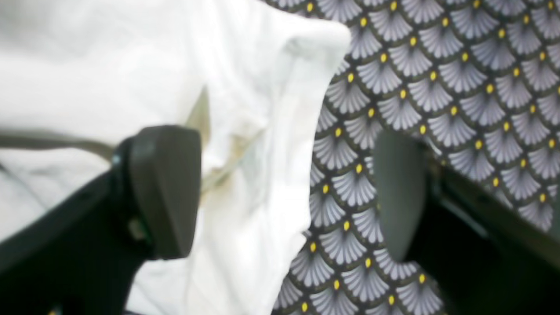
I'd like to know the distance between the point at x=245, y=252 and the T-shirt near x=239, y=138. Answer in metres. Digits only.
0.074
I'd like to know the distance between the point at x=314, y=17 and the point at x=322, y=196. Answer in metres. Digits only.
0.124
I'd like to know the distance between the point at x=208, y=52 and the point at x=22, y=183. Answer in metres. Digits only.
0.140
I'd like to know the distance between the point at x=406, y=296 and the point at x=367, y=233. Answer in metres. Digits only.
0.051
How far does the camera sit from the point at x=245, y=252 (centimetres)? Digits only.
20.3
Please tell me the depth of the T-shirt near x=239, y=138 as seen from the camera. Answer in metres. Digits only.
0.204
